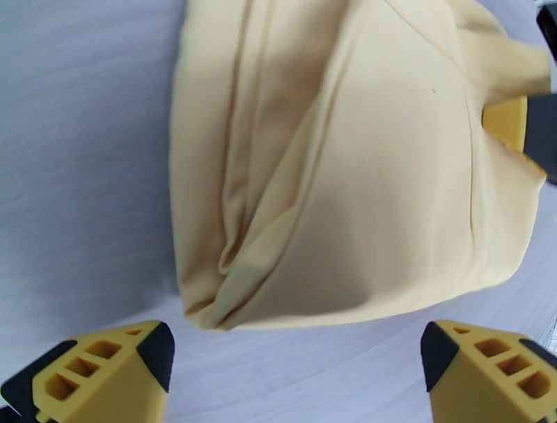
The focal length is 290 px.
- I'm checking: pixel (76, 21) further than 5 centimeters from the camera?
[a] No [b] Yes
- b
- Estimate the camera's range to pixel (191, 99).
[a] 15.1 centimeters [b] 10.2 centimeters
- b
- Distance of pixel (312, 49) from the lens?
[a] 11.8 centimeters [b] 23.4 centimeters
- a
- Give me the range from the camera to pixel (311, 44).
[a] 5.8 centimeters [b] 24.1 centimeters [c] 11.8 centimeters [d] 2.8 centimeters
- c
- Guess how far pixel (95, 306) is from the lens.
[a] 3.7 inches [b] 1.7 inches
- a
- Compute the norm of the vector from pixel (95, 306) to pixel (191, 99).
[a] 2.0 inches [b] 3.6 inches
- b
